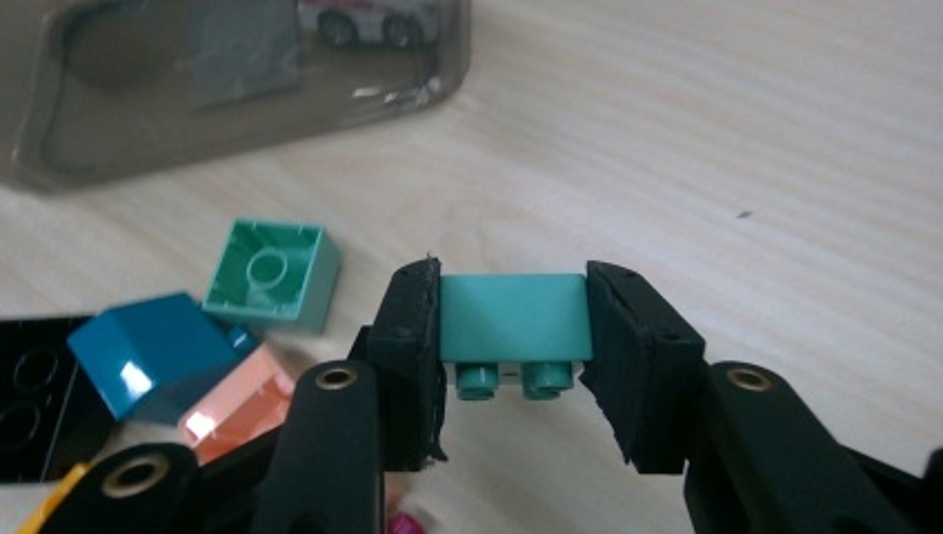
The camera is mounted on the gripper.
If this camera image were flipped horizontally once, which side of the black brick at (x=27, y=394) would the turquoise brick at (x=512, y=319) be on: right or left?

left

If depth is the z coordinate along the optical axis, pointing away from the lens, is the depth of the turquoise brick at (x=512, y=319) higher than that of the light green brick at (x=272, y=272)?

no

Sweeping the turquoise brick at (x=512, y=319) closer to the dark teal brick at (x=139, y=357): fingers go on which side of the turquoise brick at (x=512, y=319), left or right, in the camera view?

right

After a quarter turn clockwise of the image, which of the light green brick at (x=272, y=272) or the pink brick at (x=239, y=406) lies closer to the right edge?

the light green brick

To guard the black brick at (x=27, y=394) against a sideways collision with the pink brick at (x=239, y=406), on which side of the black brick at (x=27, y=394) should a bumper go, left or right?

right

